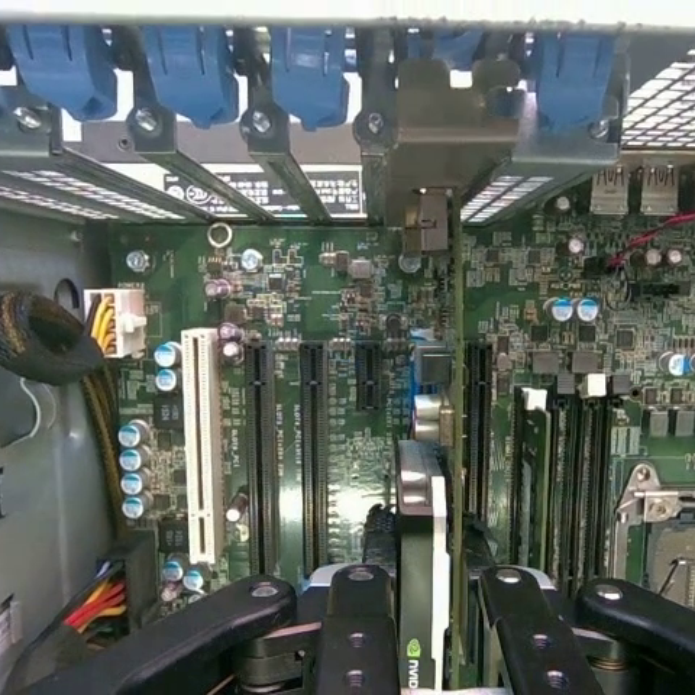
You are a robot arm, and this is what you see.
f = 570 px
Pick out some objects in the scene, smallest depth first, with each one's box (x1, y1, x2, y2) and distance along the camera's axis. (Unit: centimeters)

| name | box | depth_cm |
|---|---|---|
| blue plastic clip | [7, 25, 117, 122] | 8.7 |
| blue plastic clip | [142, 26, 239, 129] | 8.7 |
| blue plastic clip | [531, 35, 615, 133] | 8.8 |
| blue plastic clip | [271, 28, 349, 130] | 8.9 |
| white PCI slot | [181, 329, 224, 565] | 20.1 |
| silver cylindrical capacitor | [153, 342, 181, 368] | 20.6 |
| silver cylindrical capacitor | [117, 418, 151, 447] | 21.0 |
| silver cylindrical capacitor | [119, 445, 151, 472] | 21.0 |
| silver cylindrical capacitor | [120, 469, 151, 495] | 21.1 |
| silver cylindrical capacitor | [122, 491, 153, 520] | 21.1 |
| silver cylindrical capacitor | [226, 488, 249, 523] | 21.2 |
| black PCI express slot | [243, 343, 279, 573] | 21.2 |
| black PCI express slot | [300, 342, 329, 576] | 21.3 |
| black PCI express slot | [355, 340, 384, 411] | 21.3 |
| black PCI express slot | [463, 342, 492, 520] | 21.3 |

